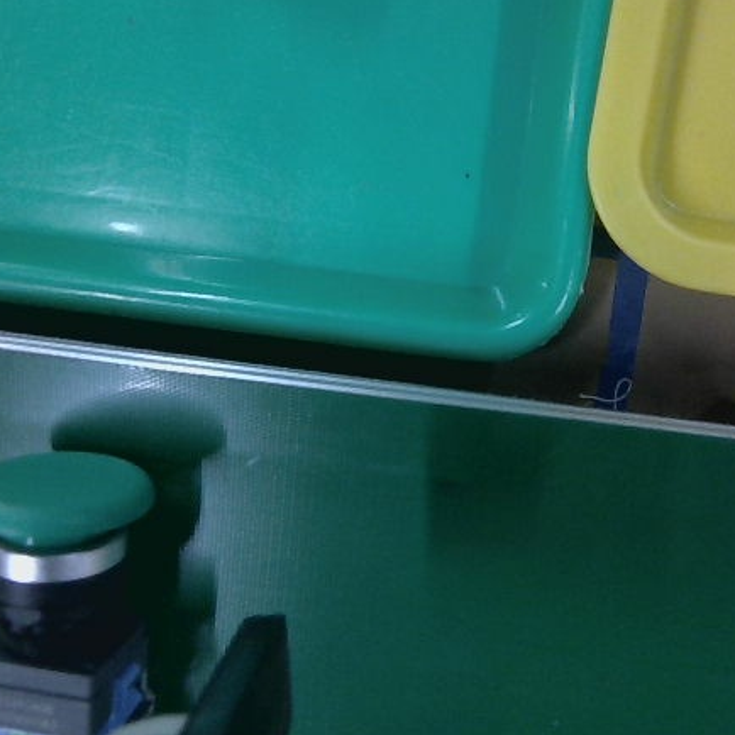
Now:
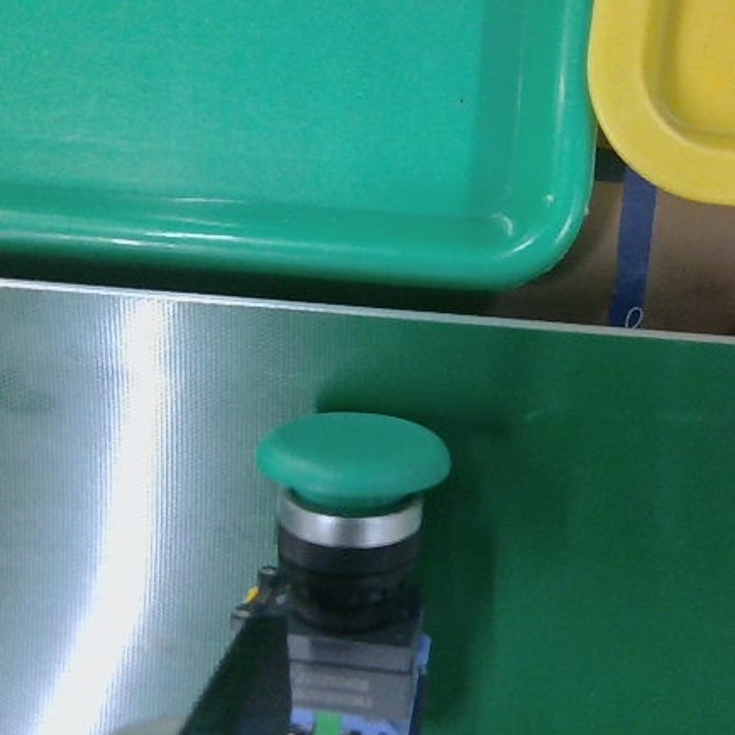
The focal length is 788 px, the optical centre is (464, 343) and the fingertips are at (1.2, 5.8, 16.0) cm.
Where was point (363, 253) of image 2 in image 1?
[364, 321]
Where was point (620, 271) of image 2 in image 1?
[612, 344]
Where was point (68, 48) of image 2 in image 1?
[93, 108]
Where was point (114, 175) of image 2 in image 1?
[130, 230]
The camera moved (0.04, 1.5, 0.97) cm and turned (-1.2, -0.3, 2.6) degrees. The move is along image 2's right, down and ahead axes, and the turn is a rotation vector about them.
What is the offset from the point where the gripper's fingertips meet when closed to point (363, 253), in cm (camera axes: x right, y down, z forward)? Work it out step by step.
Match in image 1: (364, 321)
Lens distortion: small
With the camera's turn undone = (364, 321) rotated by (1.2, 0.3, -2.6) degrees = (367, 309)
Disparity in y = 309 - 253 = 56 px
Pixels from centre = 309 - 343 = -34 px
Depth = (focal length × move down - pixels from centre × move ahead) / disparity = (788 × 1.5 - (-34) × 0.97) / 56 = (1182 - (-32.98)) / 56 = 1214.98 / 56 = 21.7 cm
Right of the camera = (x - centre x) × depth / focal length = (363 - 464) × 21.7 / 788 = -2.8 cm
Down from the camera = (y - centre y) × depth / focal length = (253 - 343) × 21.7 / 788 = -2.5 cm
From the fingertips = (right, down, depth) - fingertips = (-2.8, -2.5, 21.7) - (1.2, 5.8, 16.0) = (-4.0, -8.3, 5.7) cm
Between the fingers? no
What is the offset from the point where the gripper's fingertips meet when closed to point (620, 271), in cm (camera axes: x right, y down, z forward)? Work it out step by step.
Match in image 1: (612, 344)
Lens distortion: small
With the camera's turn undone = (612, 344) rotated by (1.2, 0.3, -2.6) degrees = (616, 321)
Disparity in y = 321 - 271 = 50 px
Pixels from centre = 321 - 343 = -22 px
Depth = (focal length × move down - pixels from centre × move ahead) / disparity = (788 × 1.5 - (-22) × 0.97) / 50 = (1182 - (-21.34)) / 50 = 1203.34 / 50 = 24.1 cm
Right of the camera = (x - centre x) × depth / focal length = (620 - 464) × 24.1 / 788 = 4.8 cm
Down from the camera = (y - centre y) × depth / focal length = (271 - 343) × 24.1 / 788 = -2.2 cm
From the fingertips = (right, down, depth) - fingertips = (4.8, -2.2, 24.1) - (1.2, 5.8, 16.0) = (3.6, -8.0, 8.1) cm
Between the fingers? no
